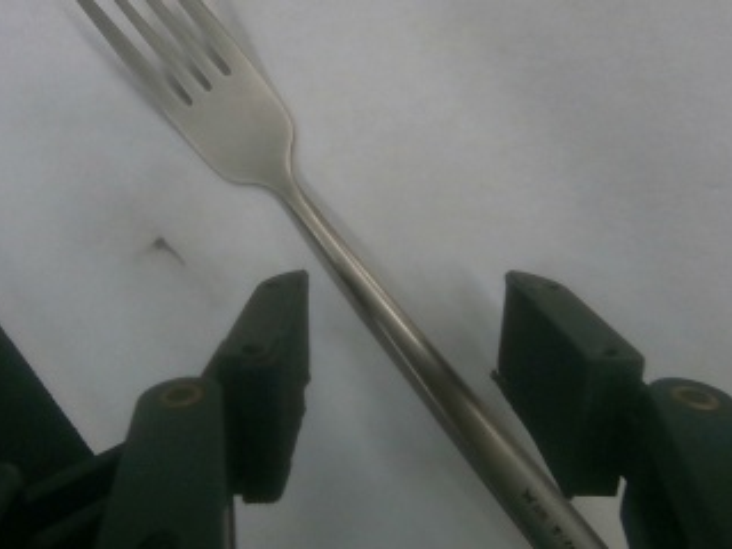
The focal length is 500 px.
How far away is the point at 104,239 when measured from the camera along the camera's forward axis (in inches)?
4.90

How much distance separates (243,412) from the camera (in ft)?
0.231

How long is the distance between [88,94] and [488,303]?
11.3 cm

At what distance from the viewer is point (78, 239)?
125 millimetres

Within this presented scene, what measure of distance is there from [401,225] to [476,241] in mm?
19

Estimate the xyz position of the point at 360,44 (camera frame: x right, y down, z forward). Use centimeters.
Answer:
(-0.1, -5.6, 12.2)

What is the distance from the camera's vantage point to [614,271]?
0.121 m

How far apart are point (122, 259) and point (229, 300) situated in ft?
0.096

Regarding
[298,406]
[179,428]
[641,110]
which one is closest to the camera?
[179,428]

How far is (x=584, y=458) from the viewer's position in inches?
2.81

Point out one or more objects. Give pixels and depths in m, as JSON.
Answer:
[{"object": "fork", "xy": [335, 245], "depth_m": 0.123}]

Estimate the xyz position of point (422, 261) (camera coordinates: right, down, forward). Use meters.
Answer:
(0.014, -0.003, 0.122)

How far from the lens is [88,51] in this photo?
0.124m

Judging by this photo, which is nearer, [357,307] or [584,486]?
[584,486]

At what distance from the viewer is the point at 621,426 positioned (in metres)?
0.070

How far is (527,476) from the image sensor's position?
0.120m

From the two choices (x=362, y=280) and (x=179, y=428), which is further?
(x=362, y=280)

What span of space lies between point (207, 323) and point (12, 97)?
7.6cm
